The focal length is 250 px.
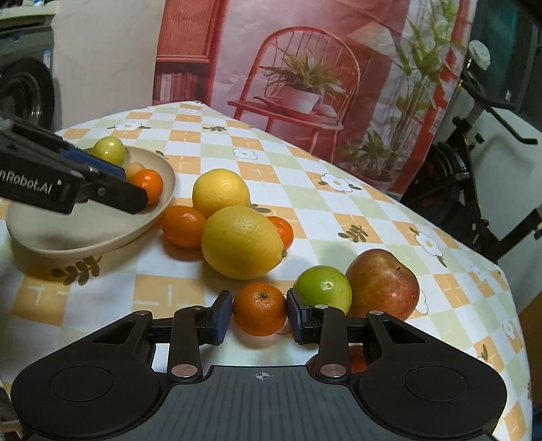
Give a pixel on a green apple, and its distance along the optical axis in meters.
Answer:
[323, 288], 0.165 meters

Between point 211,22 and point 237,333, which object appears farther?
point 211,22

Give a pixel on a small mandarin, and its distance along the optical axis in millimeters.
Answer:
(259, 309), 139 millimeters

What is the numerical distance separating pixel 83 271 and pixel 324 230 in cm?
25.3

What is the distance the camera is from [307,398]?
0.05 m

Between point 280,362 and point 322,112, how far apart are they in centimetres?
94.1

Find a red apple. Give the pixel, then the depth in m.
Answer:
[382,283], 0.163 m

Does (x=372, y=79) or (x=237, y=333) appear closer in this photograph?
(x=237, y=333)

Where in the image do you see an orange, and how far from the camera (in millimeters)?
(183, 226), 200 millimeters

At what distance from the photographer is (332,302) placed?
0.531 ft

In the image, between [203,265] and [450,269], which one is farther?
[450,269]

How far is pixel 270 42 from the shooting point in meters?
0.67

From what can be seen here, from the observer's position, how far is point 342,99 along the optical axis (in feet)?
2.76

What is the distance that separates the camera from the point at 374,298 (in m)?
0.16

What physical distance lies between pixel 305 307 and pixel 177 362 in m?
0.07

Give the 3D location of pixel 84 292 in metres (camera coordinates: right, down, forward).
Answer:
(-0.136, 0.043, 0.160)

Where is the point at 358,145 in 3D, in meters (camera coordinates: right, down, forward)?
(0.432, -0.396, 0.990)

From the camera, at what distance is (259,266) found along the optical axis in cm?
18.1

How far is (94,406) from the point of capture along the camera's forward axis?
0.04 m

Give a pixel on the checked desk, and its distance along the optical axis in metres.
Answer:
[305, 193], 0.343 metres

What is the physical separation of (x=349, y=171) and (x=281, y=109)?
433mm

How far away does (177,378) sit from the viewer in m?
0.06
